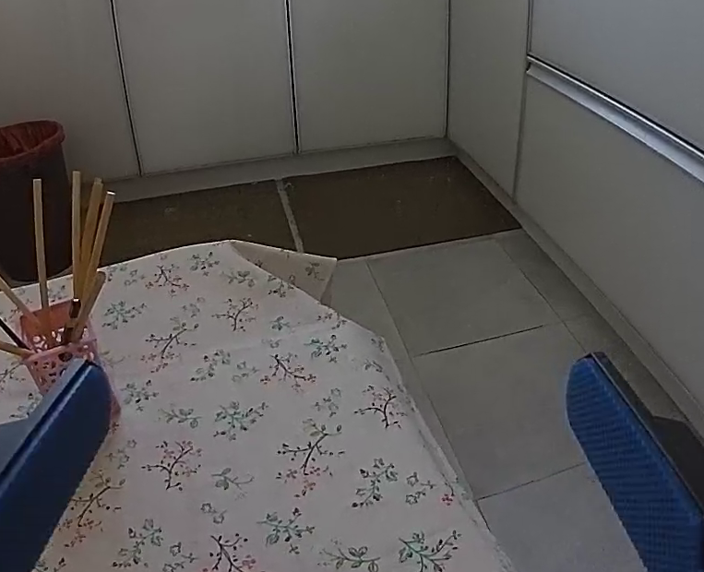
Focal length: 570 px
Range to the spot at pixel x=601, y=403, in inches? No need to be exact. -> Maybe 4 inches.
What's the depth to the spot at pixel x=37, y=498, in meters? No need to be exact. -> The spot at pixel x=37, y=498 sits about 0.08 meters away.
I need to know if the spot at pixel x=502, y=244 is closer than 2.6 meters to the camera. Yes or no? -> Yes.
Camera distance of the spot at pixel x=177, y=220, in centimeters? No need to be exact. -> About 132 centimeters from the camera.
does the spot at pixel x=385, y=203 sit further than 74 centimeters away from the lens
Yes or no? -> Yes.
